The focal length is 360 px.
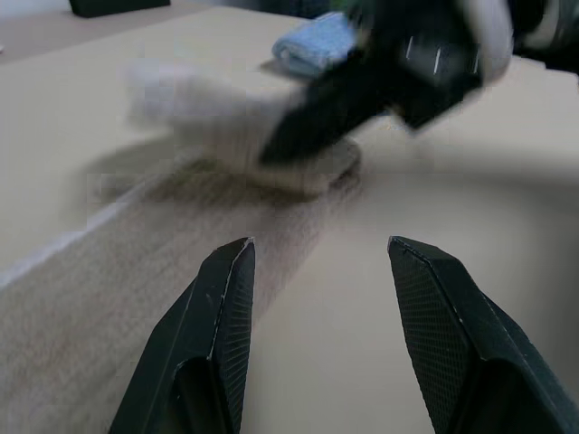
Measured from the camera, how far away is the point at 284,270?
17.8cm

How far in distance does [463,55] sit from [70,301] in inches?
7.60

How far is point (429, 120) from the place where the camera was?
0.16 meters

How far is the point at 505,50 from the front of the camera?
0.460ft

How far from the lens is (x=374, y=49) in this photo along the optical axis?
14.8cm

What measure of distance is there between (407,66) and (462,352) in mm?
122

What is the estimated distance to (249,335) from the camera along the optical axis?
0.09 meters

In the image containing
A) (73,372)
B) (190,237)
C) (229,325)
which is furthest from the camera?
(190,237)

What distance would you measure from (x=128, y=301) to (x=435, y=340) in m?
0.13

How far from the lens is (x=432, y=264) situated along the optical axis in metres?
0.08

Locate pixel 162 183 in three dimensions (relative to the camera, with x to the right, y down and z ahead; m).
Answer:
(-0.078, -0.021, 0.221)

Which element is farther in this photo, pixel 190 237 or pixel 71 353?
pixel 190 237

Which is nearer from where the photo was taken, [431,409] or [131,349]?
[431,409]

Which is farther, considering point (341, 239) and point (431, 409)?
point (341, 239)

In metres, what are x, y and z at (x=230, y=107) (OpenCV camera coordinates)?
(-0.030, -0.057, 0.182)

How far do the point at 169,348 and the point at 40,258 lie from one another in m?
0.15

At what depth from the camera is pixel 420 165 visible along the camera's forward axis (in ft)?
0.84

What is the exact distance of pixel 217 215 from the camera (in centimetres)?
20.1

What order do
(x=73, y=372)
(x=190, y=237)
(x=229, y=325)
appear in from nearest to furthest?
(x=229, y=325) < (x=73, y=372) < (x=190, y=237)

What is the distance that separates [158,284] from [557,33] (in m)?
0.21

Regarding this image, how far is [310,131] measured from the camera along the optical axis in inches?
6.58

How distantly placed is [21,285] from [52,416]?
0.220ft

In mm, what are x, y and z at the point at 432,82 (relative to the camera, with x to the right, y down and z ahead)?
(60, -57, 148)
